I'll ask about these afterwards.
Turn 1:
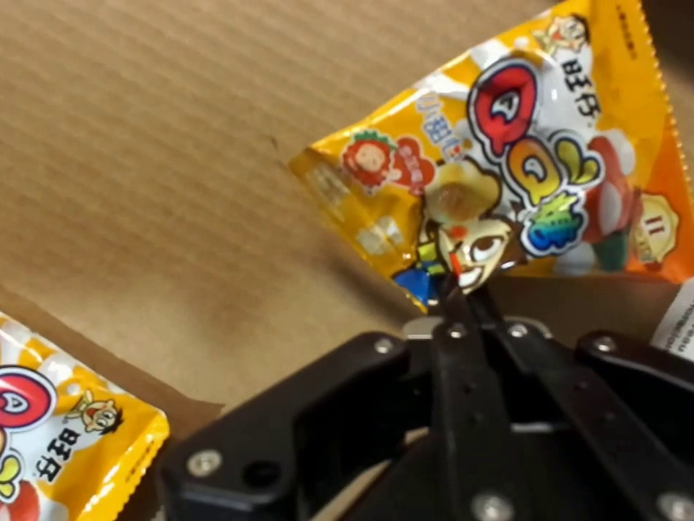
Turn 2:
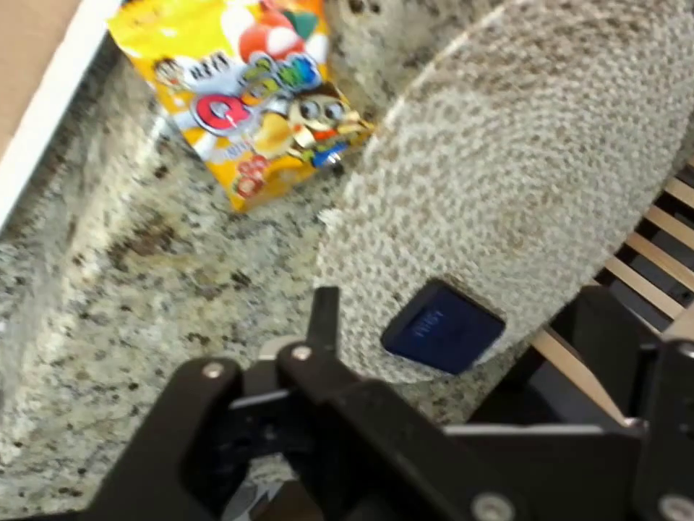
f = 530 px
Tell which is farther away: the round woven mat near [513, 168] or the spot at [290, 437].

round woven mat near [513, 168]

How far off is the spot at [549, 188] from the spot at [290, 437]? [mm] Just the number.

371

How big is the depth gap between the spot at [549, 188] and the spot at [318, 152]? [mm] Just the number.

144

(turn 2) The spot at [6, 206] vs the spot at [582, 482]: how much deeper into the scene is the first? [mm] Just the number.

258

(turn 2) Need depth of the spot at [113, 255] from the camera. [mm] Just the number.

282

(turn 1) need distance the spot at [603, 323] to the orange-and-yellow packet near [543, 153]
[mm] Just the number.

86

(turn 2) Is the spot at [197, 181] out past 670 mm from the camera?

No.

